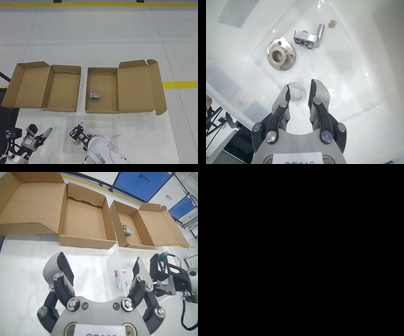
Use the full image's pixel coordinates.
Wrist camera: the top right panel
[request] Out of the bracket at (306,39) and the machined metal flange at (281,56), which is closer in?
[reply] bracket
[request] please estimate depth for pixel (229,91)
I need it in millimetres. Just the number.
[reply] 201
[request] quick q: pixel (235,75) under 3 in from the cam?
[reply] no
